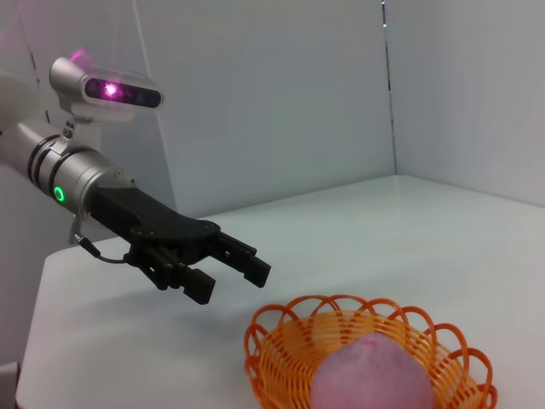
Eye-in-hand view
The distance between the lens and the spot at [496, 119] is 677 mm.
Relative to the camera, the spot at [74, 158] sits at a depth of 434 mm.
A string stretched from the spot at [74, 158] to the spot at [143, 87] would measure 85 mm.
